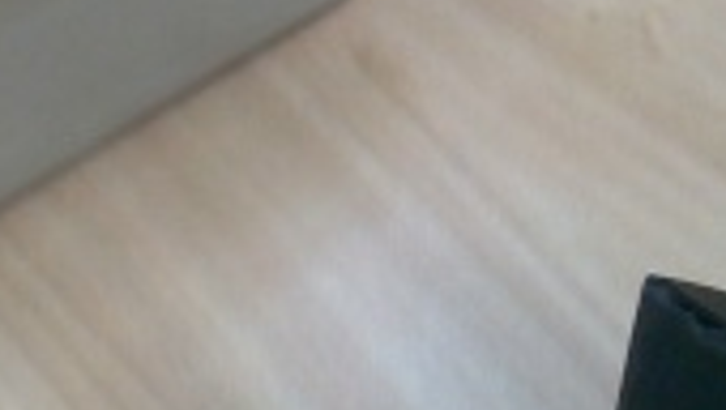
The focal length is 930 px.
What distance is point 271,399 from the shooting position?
19.6cm

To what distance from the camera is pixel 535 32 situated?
10.31 inches

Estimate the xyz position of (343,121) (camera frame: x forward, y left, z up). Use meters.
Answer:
(0.241, 0.006, 0.021)

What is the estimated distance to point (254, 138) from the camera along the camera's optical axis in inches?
9.34

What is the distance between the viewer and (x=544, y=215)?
0.745 feet

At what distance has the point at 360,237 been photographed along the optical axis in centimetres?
22.2

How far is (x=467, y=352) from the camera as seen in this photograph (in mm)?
205

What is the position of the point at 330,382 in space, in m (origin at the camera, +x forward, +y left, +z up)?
(0.199, 0.007, -0.038)

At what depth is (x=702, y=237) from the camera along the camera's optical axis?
226 mm

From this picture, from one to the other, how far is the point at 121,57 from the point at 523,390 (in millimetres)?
115

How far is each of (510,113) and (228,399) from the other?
0.338 ft

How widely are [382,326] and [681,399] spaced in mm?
122

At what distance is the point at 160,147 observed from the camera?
23.4 centimetres

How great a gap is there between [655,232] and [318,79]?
90mm

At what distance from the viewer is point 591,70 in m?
0.254

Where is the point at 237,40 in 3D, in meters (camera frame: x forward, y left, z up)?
(0.240, 0.033, 0.042)

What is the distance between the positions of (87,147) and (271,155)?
0.046 metres
